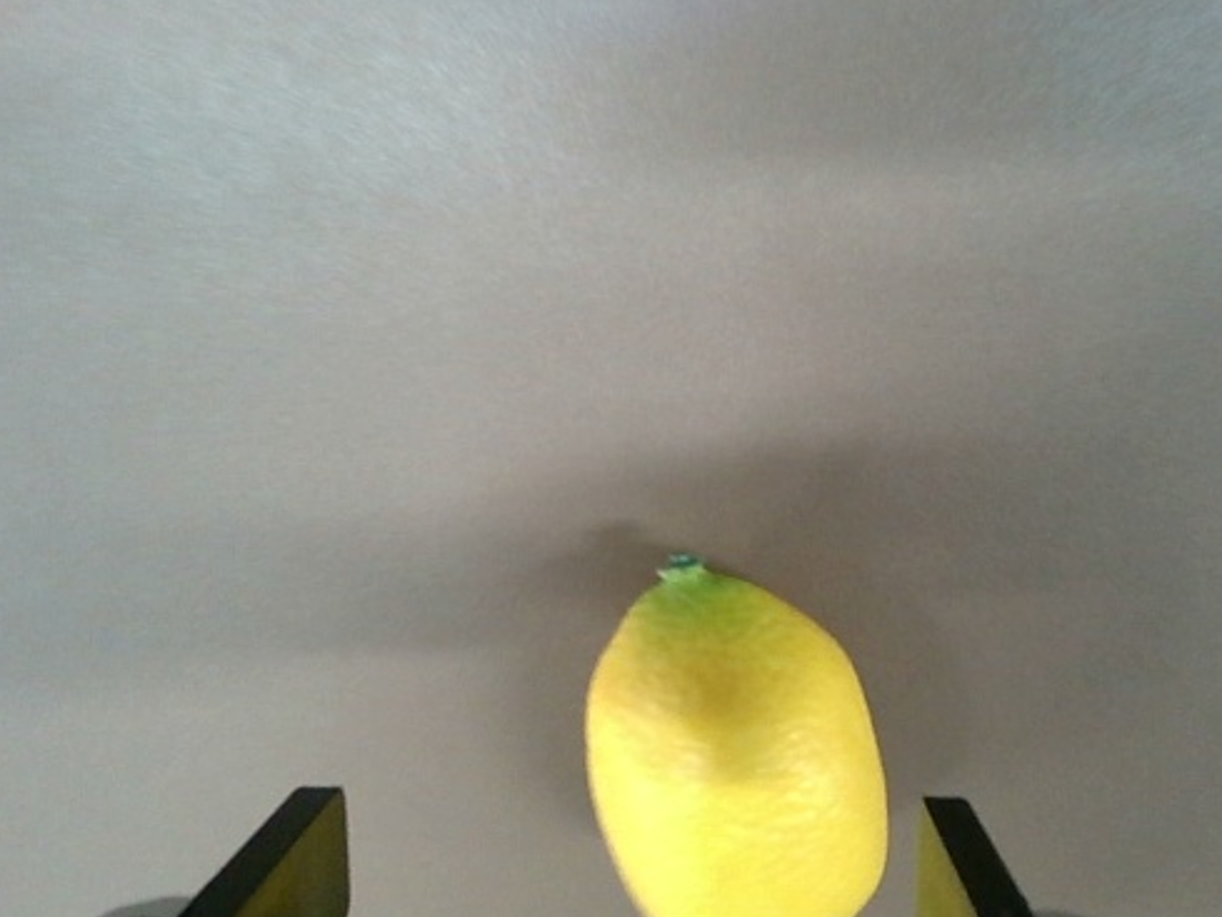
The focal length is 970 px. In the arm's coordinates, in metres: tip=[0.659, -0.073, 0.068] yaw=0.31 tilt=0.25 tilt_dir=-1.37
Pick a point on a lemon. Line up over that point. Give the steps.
Lemon: at (733, 760)
Where the gripper would land: (642, 779)
Gap right in the picture ≈ 0.017 m
Gap up in the picture ≈ 0.005 m
Picture right, in the arm's axes = (cos(yaw), sin(yaw)) = (cos(0.31), sin(0.31)) = (0.952, 0.305)
Picture up, in the arm's axes = (-sin(yaw), cos(yaw)) = (-0.305, 0.952)
Move = gap right × picture right + gap up × picture up = 0.017 × (0.952, 0.305) + 0.005 × (-0.305, 0.952) = (0.015, 0.010) m
Goal = tip + move = (0.659, -0.073) + (0.015, 0.010) = (0.674, -0.063) m
Length of the move = √(0.015² + 0.010²) = 0.018 m
Lined up before moving (within 0.02 m)? 0.018 < 0.02, so yes
